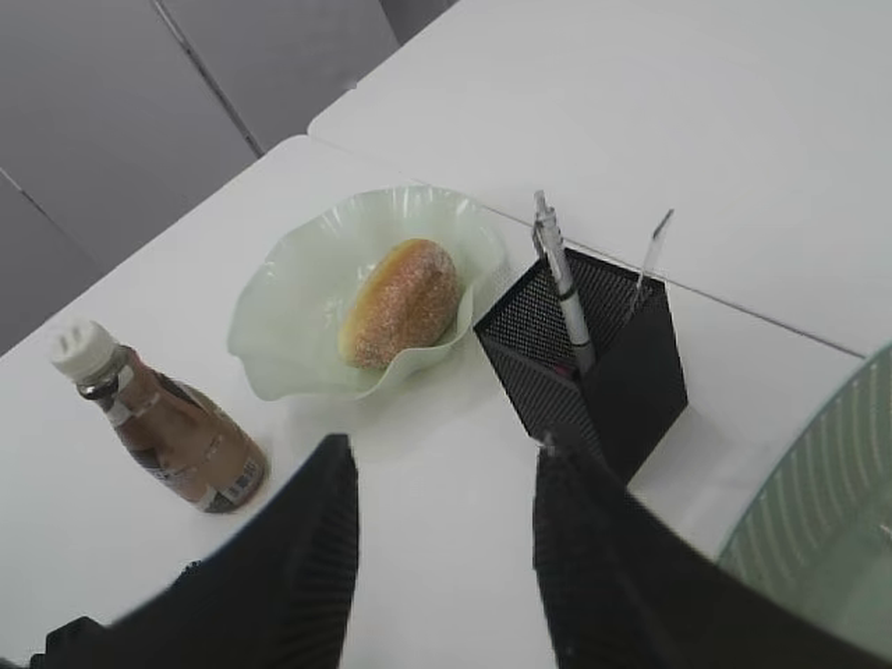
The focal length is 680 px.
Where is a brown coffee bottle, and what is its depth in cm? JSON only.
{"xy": [172, 428], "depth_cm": 42.1}
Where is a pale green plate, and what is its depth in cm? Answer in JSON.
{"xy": [293, 307], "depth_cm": 56.8}
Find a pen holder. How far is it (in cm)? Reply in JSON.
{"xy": [623, 404], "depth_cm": 35.0}
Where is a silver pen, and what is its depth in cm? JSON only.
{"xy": [547, 233], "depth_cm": 36.5}
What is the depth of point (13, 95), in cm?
112.3
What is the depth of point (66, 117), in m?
1.183
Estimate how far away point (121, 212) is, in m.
1.305
